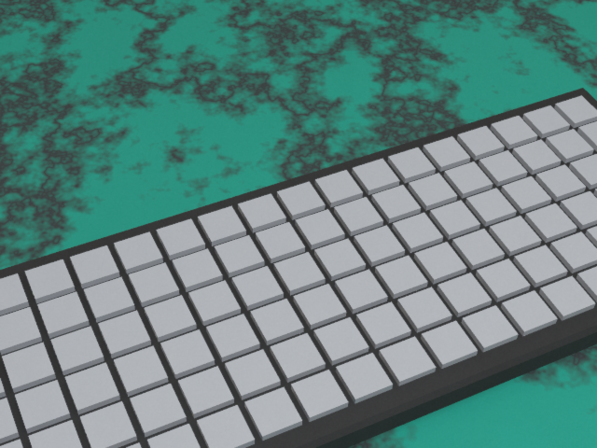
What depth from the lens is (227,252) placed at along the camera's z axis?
0.415 meters

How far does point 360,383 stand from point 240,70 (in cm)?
21.6

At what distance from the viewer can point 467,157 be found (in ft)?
1.510

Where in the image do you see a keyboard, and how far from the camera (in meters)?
(316,298), 0.400 meters

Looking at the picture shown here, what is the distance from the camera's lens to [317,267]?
1.349 feet

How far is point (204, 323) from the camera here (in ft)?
1.284

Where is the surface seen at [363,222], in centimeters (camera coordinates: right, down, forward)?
(2.8, -0.1, 43.0)

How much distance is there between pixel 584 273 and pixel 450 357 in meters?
0.076

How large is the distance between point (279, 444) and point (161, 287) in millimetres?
85

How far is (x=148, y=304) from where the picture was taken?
39.9cm

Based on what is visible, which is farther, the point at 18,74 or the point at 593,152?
the point at 18,74

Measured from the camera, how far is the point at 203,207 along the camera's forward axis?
437 millimetres

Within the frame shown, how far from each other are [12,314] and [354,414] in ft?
0.460

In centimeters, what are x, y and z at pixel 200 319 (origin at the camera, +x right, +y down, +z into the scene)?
(-3.9, 3.8, 39.5)

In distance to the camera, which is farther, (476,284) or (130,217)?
(130,217)

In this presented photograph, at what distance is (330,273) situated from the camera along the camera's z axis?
16.12 inches

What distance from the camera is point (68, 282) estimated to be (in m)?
0.402

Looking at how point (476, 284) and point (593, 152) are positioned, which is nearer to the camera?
point (476, 284)
